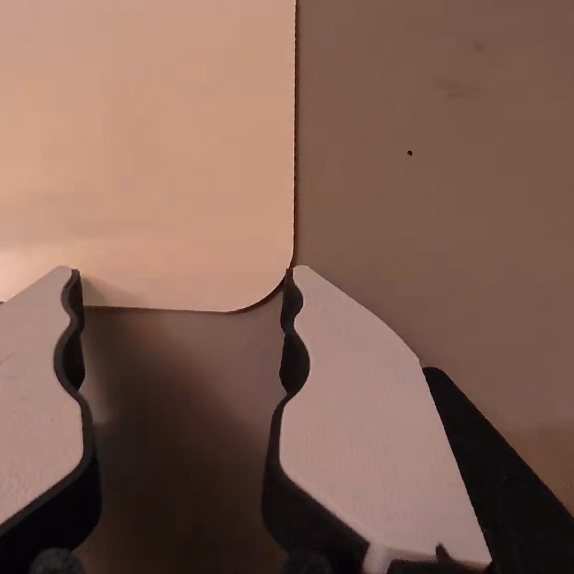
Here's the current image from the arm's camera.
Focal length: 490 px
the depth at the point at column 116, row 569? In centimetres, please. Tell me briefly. Depth: 12.3 cm.
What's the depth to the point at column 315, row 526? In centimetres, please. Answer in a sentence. That's 6.9 cm.
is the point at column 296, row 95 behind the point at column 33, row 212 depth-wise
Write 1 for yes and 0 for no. 1
